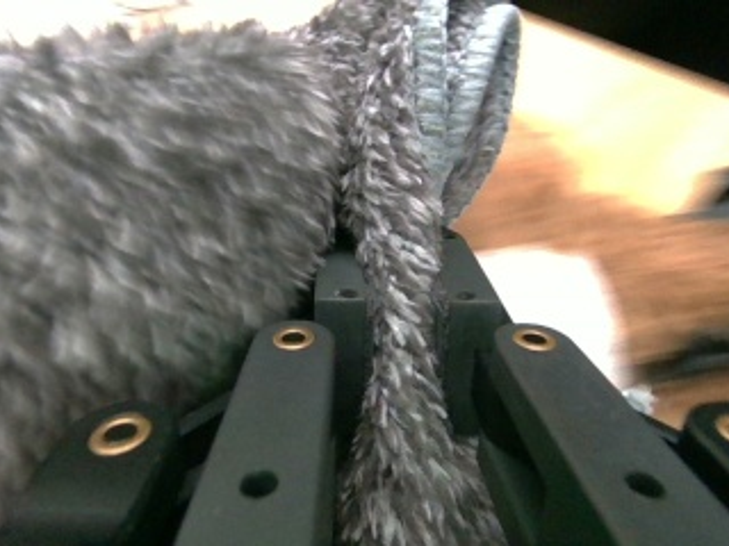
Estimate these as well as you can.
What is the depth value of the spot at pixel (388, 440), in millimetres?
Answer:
The camera is 80 mm from the spot at pixel (388, 440).
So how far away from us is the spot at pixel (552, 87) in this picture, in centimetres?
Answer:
Somewhere near 35.0 cm.
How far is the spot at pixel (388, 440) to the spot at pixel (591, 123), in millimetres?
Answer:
I get 307 mm.
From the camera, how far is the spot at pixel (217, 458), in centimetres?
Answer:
Depth: 5.4 cm.
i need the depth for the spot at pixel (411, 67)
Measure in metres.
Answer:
It's roughly 0.104 m from the lens.
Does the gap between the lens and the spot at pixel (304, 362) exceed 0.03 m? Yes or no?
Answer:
Yes
